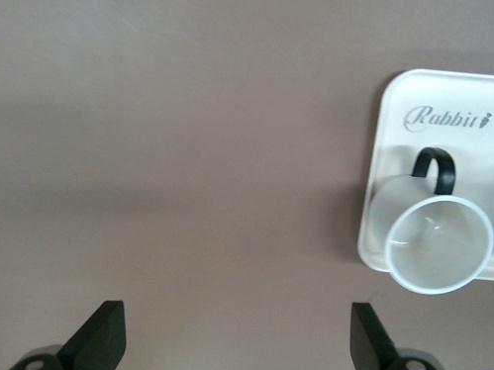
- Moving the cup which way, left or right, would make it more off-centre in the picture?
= right
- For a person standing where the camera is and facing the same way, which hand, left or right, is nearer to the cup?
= right
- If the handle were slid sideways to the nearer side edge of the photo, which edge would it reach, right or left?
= right
